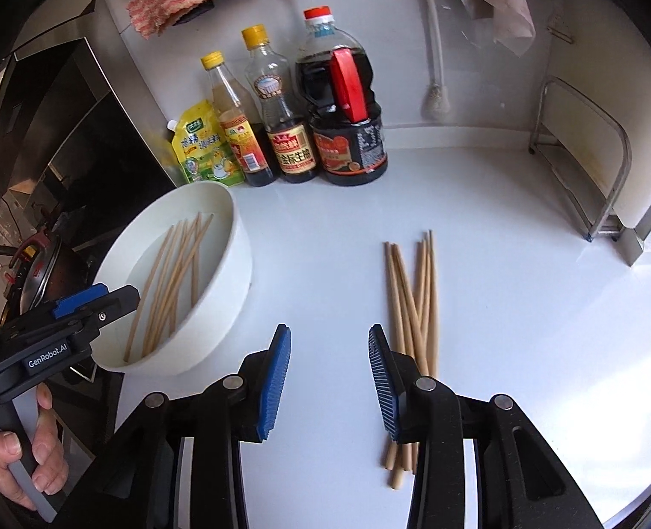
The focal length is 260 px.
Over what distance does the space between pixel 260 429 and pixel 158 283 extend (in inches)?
13.39

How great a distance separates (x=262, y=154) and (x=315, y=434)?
0.385 meters

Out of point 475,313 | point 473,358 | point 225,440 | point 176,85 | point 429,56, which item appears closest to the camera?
point 225,440

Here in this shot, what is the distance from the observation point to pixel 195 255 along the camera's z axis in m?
0.329

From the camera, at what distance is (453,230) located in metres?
0.289

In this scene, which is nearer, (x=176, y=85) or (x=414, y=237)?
(x=414, y=237)

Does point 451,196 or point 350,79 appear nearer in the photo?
point 350,79

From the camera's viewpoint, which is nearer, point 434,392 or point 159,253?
point 434,392

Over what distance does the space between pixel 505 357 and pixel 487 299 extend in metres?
0.064

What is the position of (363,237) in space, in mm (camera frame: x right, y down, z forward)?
(46, -33, 315)

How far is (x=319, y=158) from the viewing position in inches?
15.45

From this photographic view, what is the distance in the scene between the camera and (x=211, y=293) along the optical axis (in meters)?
0.219

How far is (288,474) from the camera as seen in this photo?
0.181 meters

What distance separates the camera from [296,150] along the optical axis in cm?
35.8

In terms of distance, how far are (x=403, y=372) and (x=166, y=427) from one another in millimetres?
79

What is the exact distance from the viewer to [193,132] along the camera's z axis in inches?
15.75

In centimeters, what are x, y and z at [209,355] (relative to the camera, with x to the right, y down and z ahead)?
(-13.5, 10.4, 27.1)

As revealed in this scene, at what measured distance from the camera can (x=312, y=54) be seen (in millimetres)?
239

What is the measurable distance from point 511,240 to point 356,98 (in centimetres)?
24.9

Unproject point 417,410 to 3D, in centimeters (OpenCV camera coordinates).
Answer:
(2.8, 4.4, 6.7)

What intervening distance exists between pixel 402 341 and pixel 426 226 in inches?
5.85

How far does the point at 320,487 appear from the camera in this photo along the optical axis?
0.169 m

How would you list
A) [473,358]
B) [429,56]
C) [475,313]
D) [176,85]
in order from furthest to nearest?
[176,85], [429,56], [475,313], [473,358]
